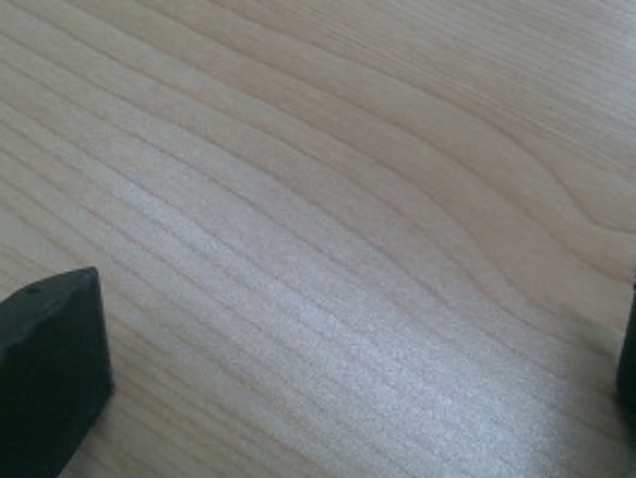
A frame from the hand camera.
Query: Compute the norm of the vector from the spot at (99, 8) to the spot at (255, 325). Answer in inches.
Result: 4.0
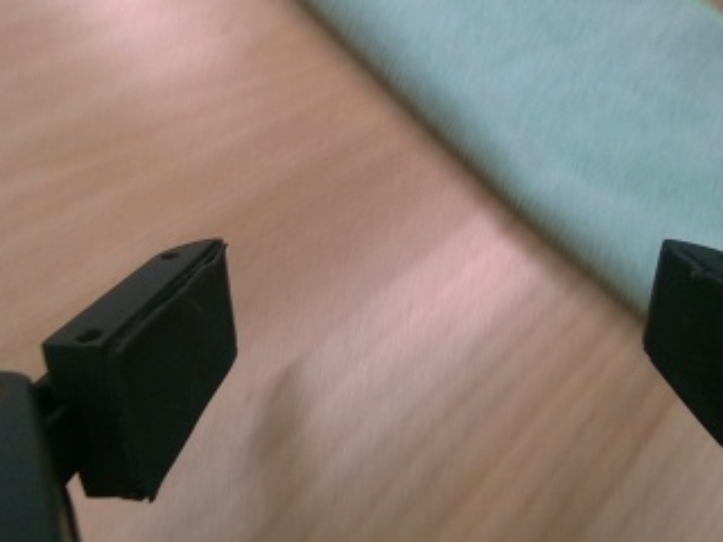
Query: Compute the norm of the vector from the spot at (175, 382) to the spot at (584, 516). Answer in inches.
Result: 3.8
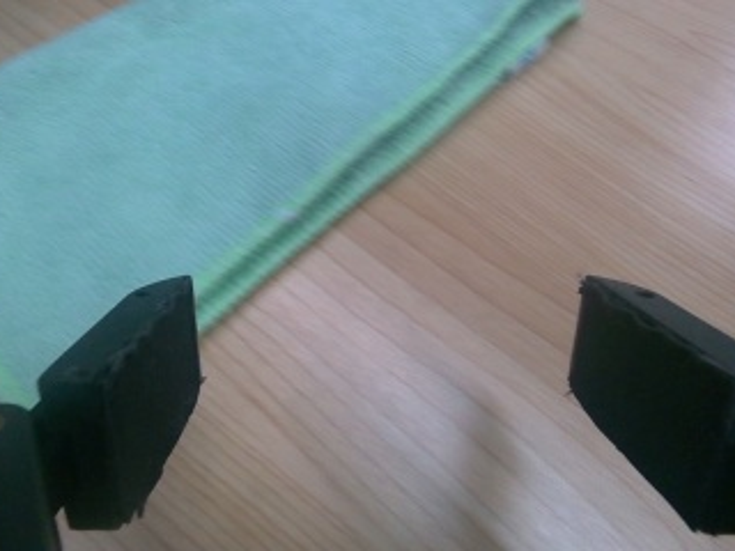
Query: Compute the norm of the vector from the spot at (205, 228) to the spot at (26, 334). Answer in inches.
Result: 2.3
